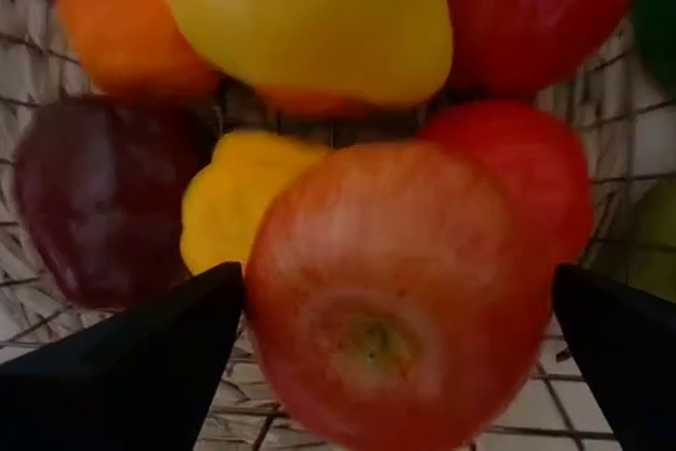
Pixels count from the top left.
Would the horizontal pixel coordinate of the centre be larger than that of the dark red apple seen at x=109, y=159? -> Yes
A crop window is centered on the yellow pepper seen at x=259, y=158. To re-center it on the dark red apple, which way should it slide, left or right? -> Left
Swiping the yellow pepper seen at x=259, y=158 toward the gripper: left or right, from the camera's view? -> Right
